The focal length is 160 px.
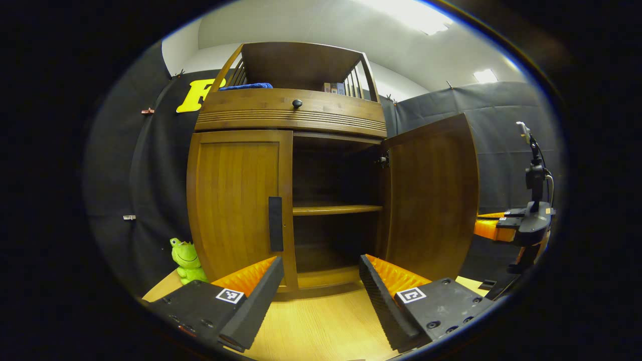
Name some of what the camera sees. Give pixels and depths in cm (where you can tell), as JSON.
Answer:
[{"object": "dark vertical handle", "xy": [275, 223], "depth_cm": 34.1}, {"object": "green frog toy", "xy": [186, 260]}, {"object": "shelf", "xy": [336, 207], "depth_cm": 45.5}, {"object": "wooden shoe cabinet", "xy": [291, 108], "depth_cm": 39.2}]

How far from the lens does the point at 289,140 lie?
38.9 centimetres

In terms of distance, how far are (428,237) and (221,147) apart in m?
0.55

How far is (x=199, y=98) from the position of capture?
671 mm

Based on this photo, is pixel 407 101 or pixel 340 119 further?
pixel 407 101

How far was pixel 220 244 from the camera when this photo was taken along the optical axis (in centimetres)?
33.7

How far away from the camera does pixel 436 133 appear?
0.26m

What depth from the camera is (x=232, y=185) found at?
352 mm

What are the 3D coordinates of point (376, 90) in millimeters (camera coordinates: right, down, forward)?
(213, -393, 480)

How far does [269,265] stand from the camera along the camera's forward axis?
0.12m

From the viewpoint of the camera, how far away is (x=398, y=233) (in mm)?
378

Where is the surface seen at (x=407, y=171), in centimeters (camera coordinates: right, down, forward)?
(22.1, -3.4, 35.9)

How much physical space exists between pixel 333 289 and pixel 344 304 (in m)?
0.09

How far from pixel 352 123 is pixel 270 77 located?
701mm

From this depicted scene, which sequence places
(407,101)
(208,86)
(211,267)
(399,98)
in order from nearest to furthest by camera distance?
(211,267) < (208,86) < (407,101) < (399,98)

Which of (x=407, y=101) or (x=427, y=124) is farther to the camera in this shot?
(x=407, y=101)

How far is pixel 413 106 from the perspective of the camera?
107.7 cm

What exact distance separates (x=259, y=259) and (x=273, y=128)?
0.40 metres
